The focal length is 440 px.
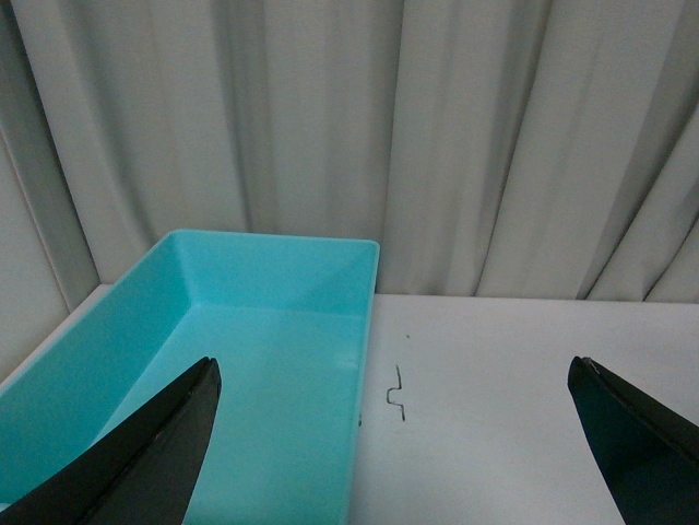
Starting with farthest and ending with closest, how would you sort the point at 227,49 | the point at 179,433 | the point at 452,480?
1. the point at 227,49
2. the point at 452,480
3. the point at 179,433

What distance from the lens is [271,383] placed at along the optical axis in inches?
17.18

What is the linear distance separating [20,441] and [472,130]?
18.35 inches

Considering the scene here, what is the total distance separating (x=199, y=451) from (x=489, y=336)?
46.1 centimetres

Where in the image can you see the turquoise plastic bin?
[285, 275]

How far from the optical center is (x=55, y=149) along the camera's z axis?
0.491 meters

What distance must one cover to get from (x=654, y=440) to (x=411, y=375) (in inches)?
15.05

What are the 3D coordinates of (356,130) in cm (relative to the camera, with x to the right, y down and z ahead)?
(0.8, -14.4, 45.5)

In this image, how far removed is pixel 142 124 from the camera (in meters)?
0.467

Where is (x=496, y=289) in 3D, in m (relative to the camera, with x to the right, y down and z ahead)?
(0.190, 0.026, 0.563)

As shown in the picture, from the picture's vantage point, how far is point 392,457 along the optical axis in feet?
1.211

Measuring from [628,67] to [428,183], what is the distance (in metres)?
0.208

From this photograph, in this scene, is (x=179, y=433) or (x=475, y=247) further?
(x=475, y=247)

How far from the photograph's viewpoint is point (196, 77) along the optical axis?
1.383 feet

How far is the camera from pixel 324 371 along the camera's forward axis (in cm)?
45.0

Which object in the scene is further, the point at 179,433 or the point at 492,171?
the point at 492,171

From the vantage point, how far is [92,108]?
0.445m

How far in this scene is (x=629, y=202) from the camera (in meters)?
0.489
